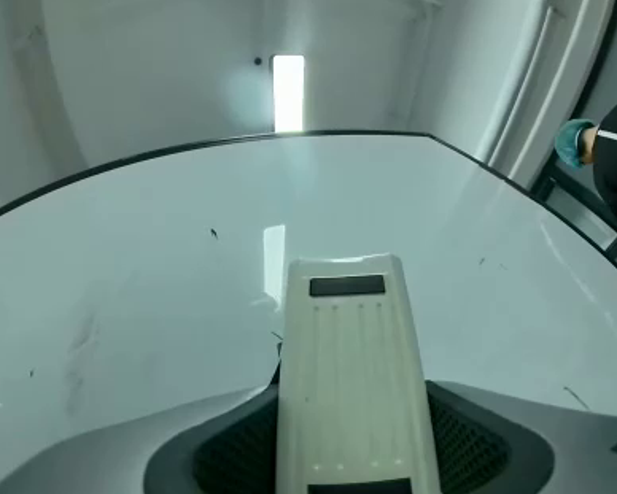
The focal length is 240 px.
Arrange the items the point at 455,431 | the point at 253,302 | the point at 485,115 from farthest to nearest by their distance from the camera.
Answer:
the point at 485,115 → the point at 253,302 → the point at 455,431

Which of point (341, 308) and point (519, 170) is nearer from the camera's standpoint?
point (341, 308)

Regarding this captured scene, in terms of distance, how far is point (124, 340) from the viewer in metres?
0.114

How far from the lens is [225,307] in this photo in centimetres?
13.5

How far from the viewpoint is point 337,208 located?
217 mm

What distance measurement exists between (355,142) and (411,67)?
7.555 feet

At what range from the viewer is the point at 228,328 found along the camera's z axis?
125 mm

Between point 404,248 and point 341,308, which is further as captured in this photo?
point 404,248

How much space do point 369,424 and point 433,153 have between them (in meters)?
0.431

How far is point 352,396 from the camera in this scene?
0.273 feet

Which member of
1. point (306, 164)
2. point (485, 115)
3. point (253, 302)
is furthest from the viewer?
point (485, 115)

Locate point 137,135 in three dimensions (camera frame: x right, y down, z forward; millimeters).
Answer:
(-1236, -815, 1529)

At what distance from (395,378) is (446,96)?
91.45 inches

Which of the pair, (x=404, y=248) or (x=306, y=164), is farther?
(x=306, y=164)

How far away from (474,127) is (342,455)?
6.811 feet

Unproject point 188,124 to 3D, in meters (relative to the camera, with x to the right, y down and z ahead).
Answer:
(-0.888, -0.902, 1.638)

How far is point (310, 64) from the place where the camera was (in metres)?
1.694

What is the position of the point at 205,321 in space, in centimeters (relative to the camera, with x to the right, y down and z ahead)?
(-5.8, 4.0, 12.7)

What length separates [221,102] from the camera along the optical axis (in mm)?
1651

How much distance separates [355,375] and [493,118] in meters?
1.948

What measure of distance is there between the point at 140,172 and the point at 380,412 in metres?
0.337

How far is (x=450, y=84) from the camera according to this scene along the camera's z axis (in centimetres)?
156.9

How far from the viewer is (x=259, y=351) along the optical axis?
11.5 cm
